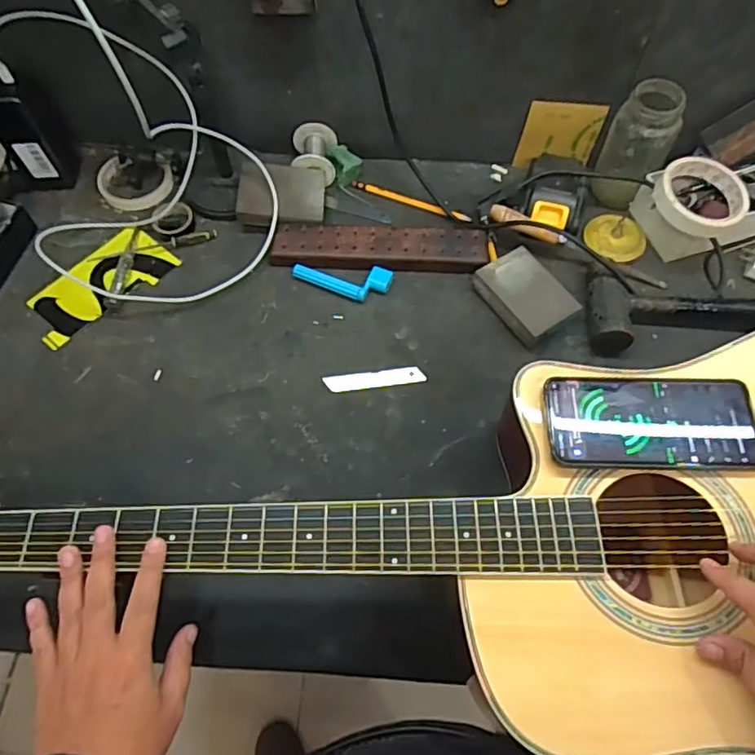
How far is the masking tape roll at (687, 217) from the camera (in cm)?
63.7
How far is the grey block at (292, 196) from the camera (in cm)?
69.2
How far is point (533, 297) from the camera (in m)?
0.630
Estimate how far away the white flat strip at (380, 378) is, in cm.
62.1
